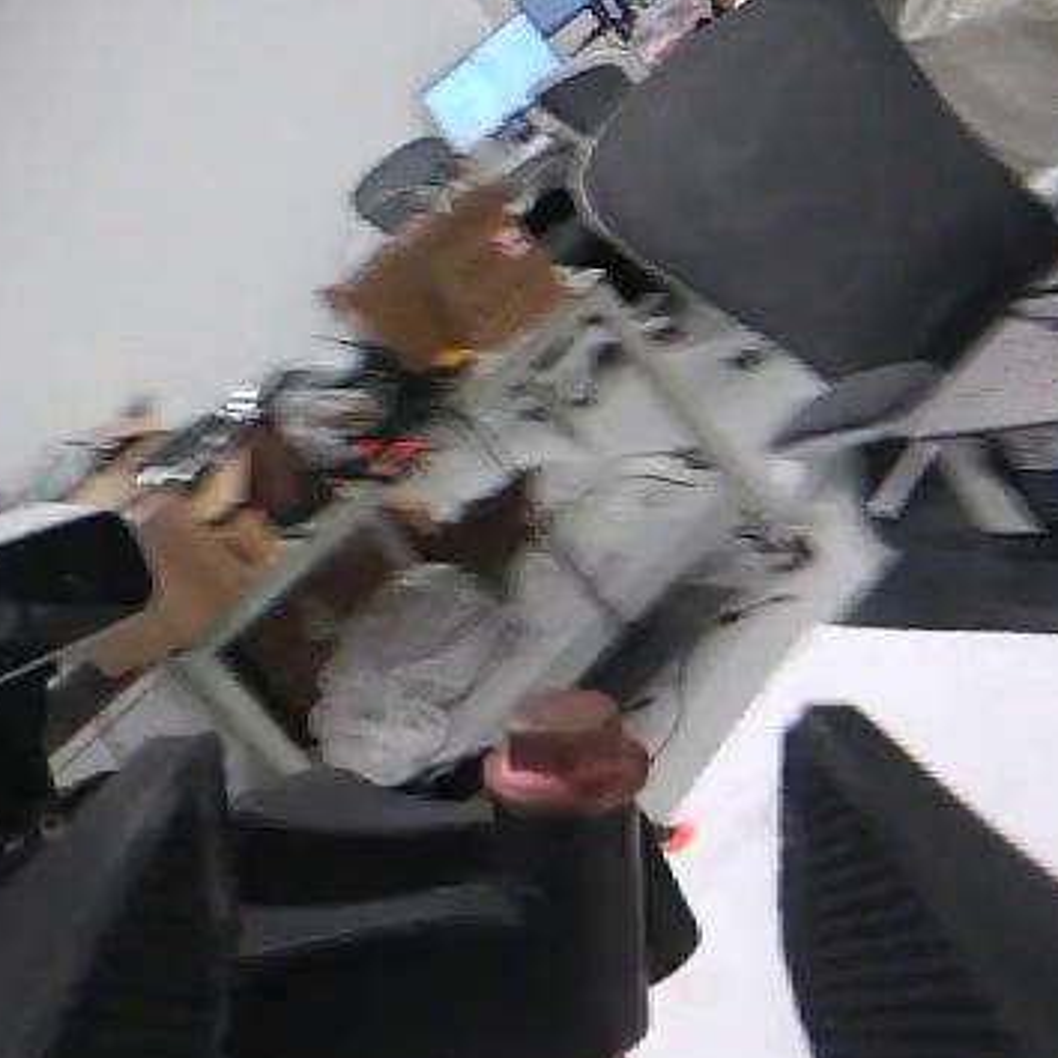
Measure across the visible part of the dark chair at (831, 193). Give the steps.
Physical size ≈ 32.3 cm
Edge pixels: (710, 299), (939, 99)
Size in pixels = √((939 − 710)² + (299 − 99)²) = 304 px
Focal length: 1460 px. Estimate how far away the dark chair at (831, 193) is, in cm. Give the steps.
Distance from the camera = focal length × physical size ÷ size in pixels = 1460 × 32.3 ÷ 304 = 155.1 cm
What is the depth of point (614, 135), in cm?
144.3
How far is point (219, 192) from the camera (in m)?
3.224
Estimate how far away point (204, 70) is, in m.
3.209
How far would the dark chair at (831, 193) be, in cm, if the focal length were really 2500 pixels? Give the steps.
Distance from the camera = focal length × physical size ÷ size in pixels = 2500 × 32.3 ÷ 304 = 265.6 cm
